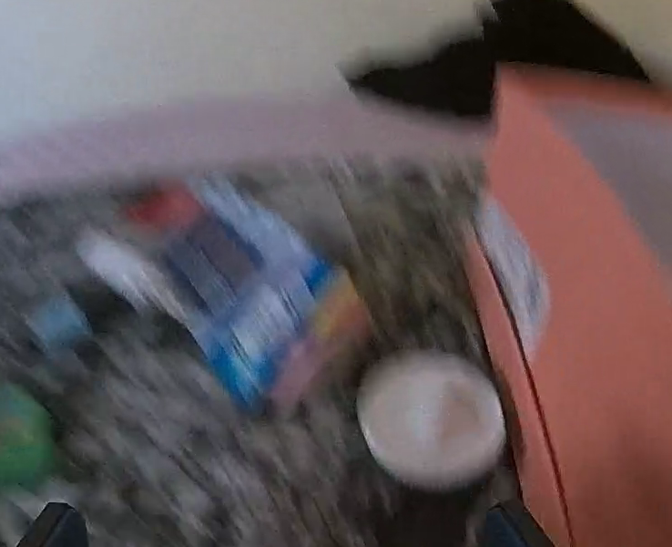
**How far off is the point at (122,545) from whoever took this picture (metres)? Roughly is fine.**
approximately 0.22 m

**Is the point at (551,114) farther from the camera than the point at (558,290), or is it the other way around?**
the point at (551,114)

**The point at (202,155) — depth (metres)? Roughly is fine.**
approximately 0.50 m

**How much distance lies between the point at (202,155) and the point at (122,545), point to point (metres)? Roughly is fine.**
approximately 0.37 m

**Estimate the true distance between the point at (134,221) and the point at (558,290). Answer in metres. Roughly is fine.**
approximately 0.32 m

